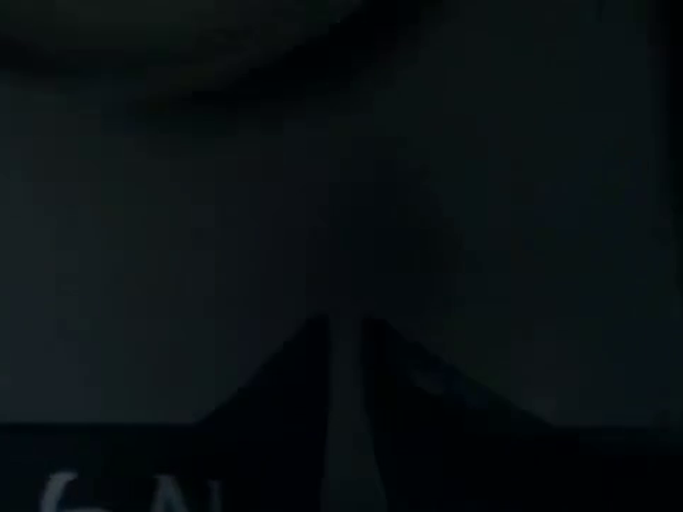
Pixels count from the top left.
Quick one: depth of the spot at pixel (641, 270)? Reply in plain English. It's about 13.9 cm away.
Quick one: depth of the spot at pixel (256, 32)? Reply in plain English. It's about 13.2 cm away.
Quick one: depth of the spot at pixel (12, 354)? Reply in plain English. It's about 16.0 cm away.
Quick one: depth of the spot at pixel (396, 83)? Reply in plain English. It's about 13.4 cm away.
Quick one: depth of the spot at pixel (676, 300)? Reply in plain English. It's about 13.9 cm away.
